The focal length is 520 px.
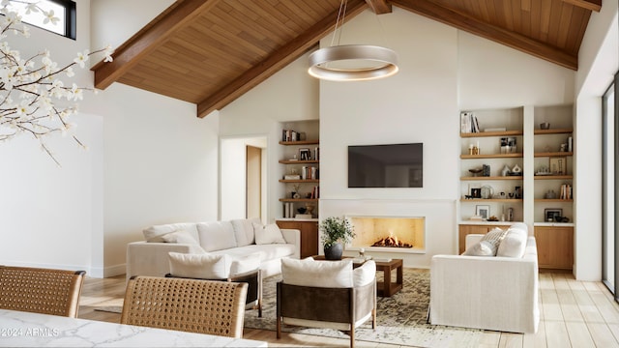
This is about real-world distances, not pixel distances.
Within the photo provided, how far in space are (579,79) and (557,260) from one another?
8.76 feet

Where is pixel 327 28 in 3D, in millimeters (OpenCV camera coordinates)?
(292, -2372, 8523)

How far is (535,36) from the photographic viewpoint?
7367 mm

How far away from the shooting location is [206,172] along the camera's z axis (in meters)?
9.56

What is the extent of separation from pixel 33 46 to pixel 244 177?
211 inches

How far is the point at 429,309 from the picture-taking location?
505 centimetres

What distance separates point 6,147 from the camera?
8.20m

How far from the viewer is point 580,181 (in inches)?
279

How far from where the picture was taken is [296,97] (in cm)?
932

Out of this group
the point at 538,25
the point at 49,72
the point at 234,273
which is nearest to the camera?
the point at 49,72

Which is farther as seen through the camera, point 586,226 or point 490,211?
point 490,211

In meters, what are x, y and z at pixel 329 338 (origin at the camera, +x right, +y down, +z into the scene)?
(0.16, 1.36, 4.32)

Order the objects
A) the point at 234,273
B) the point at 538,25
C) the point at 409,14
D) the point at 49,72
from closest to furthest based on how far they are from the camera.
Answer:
the point at 49,72
the point at 234,273
the point at 538,25
the point at 409,14

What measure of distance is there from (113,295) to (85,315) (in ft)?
3.13

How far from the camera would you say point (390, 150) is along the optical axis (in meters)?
8.40

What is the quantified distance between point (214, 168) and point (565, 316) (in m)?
6.55

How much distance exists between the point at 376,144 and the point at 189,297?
690 centimetres

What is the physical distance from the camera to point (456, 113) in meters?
8.05

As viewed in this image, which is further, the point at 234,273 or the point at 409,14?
the point at 409,14

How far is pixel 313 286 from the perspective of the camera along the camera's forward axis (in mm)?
4094

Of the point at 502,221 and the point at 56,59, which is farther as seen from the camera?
the point at 502,221

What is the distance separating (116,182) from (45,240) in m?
1.61

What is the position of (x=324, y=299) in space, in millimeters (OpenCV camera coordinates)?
(116, 970, 4051)
